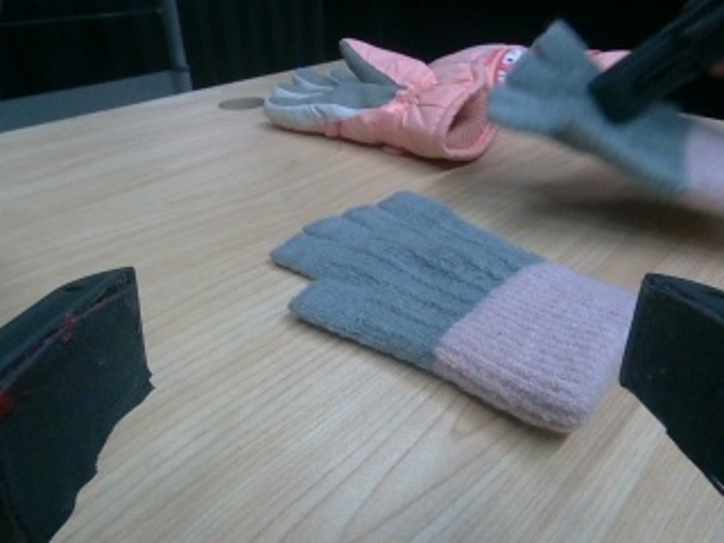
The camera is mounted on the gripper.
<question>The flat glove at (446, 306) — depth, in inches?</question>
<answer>7.6 in</answer>
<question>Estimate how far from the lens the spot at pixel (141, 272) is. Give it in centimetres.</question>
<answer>23.4 cm</answer>
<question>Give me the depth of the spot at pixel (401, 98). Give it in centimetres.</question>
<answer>35.1 cm</answer>
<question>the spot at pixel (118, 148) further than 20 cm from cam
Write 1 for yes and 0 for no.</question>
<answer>1</answer>
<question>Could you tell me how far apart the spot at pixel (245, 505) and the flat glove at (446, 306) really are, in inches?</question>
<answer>4.0 in</answer>
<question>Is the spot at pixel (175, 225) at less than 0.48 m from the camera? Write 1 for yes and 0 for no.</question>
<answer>1</answer>
